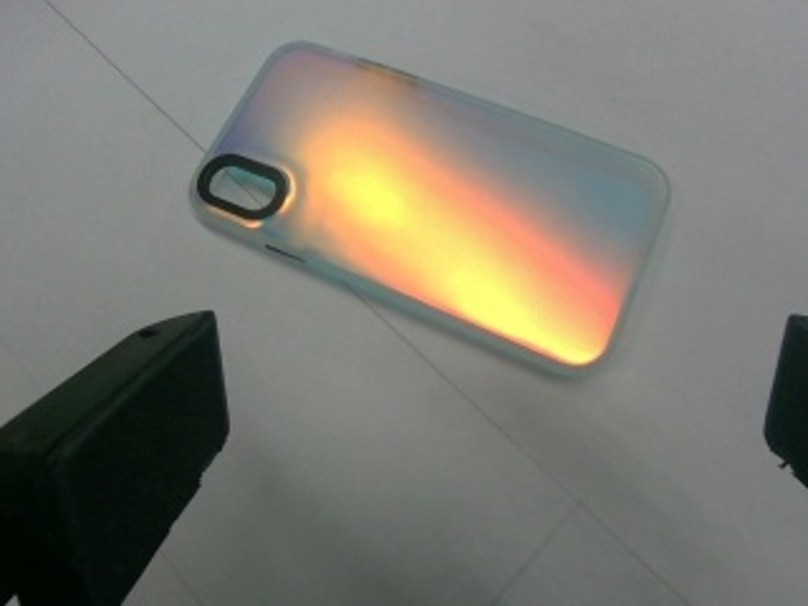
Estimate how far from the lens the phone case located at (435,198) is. 17.9 centimeters.
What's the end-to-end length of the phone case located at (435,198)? 14.6 centimeters.
